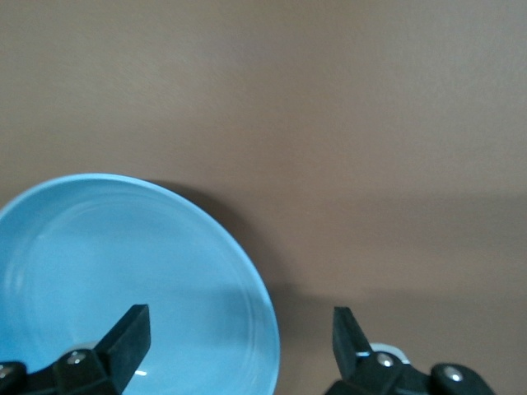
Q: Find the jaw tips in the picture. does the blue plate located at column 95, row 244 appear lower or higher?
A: In the picture, the blue plate located at column 95, row 244 appears higher than the jaw tips.
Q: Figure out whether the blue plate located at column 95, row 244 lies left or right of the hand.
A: With the gripper as reference, the blue plate located at column 95, row 244 sits to the left.
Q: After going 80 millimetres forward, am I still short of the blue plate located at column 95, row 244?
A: No.
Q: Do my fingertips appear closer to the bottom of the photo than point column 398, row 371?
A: No.
